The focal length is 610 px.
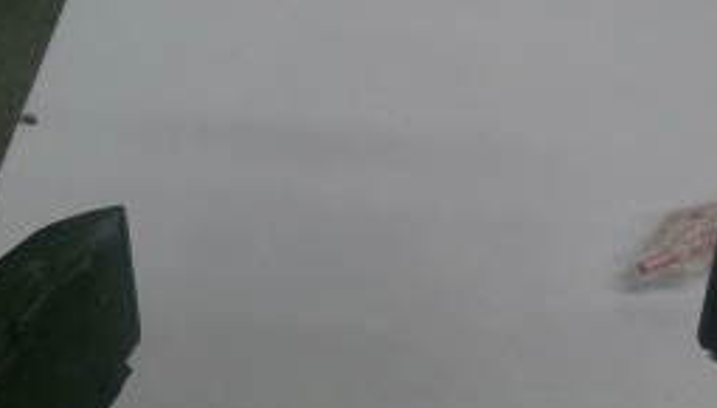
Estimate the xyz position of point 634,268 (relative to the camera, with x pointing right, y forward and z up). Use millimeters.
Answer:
(73, 162, -17)

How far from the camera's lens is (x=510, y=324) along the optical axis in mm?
149

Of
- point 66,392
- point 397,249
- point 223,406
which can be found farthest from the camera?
point 397,249

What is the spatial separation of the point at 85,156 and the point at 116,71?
0.103 feet

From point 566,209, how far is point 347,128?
6.6 cm

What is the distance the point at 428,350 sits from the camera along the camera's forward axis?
5.63 inches

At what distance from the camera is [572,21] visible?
0.711 ft

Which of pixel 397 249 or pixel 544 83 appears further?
pixel 544 83

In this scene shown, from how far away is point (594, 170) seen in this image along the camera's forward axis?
0.18m

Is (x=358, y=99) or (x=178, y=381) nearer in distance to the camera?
(x=178, y=381)

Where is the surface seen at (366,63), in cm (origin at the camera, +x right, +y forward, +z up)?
(0.3, 19.4, 4.4)

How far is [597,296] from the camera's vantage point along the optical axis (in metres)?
0.16

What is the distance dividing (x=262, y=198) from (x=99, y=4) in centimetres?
9.1

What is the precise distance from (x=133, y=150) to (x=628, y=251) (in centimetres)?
13.7

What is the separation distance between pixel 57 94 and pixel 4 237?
0.05m

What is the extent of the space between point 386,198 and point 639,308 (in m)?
0.07

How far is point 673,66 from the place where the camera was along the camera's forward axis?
0.21 meters

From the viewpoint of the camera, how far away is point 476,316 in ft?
0.49

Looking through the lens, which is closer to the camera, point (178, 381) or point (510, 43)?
point (178, 381)

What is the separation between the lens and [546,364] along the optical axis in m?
0.14

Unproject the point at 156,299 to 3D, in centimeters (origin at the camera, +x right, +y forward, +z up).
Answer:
(-4.8, 14.3, -2.3)

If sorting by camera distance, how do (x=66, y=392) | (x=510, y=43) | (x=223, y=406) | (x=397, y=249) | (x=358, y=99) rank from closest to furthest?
(x=66, y=392) → (x=223, y=406) → (x=397, y=249) → (x=358, y=99) → (x=510, y=43)

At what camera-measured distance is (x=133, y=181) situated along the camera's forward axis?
6.31 inches
